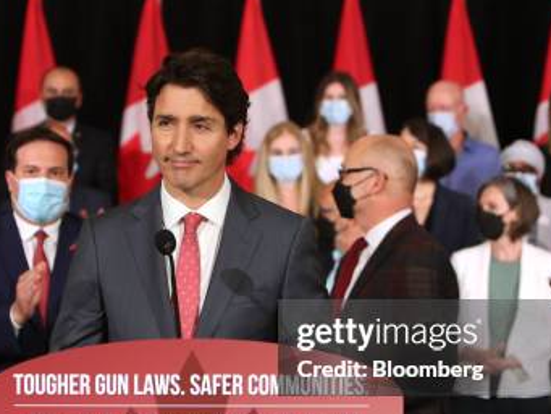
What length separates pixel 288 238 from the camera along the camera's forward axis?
3621 millimetres

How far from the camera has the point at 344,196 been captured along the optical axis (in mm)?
5113

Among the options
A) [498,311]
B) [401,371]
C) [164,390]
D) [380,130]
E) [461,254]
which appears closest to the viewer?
[164,390]

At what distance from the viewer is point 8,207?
196 inches

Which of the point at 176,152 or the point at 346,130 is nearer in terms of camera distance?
the point at 176,152

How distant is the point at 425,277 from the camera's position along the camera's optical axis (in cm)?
489

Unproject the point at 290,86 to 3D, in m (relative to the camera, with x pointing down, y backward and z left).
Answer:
(-0.66, -9.22, -0.08)

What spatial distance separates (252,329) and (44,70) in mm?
5409

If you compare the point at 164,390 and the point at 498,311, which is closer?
the point at 164,390

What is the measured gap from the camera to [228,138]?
3.58 m

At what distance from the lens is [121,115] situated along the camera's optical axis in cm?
921

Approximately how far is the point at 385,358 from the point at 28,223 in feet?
5.18

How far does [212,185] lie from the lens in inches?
140

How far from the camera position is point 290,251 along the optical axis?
361 centimetres

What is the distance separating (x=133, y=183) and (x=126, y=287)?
5060 mm

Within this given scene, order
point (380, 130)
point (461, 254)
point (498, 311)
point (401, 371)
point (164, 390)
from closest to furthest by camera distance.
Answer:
point (164, 390) < point (401, 371) < point (498, 311) < point (461, 254) < point (380, 130)

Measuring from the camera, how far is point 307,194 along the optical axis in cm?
724

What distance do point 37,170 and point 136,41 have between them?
13.7ft

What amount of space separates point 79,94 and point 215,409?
515 cm

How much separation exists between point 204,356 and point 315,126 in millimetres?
4615

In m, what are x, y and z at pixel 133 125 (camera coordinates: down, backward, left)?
(-0.43, -8.69, 0.74)

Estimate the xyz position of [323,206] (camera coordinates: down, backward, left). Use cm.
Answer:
(0, -700, -20)

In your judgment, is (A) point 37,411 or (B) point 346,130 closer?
(A) point 37,411
